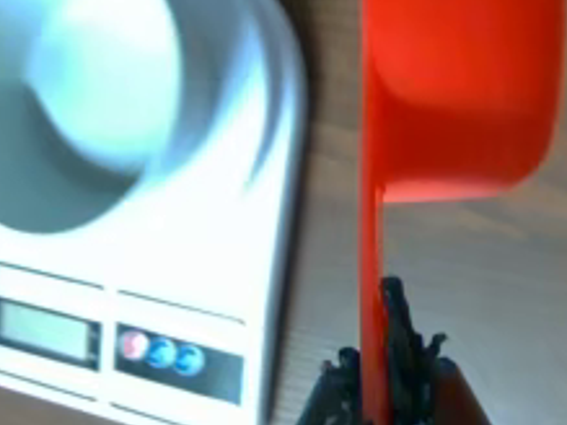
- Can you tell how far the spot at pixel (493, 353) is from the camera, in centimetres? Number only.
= 34.7
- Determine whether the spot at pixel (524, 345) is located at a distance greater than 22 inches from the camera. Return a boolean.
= False
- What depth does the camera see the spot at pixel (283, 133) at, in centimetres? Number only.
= 35.6
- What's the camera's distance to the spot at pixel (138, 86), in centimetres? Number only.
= 36.4
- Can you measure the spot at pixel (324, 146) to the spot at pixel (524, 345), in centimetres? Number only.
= 11.9
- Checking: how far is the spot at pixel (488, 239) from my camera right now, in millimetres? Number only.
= 344
